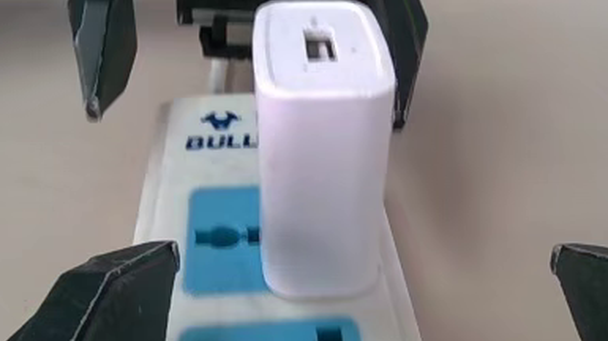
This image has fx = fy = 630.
**What is the 3D position of the white charger relative to the camera, given as x, y, z in centimeters with axes x right, y down, z forward?**
(0.1, -2.8, 11.7)

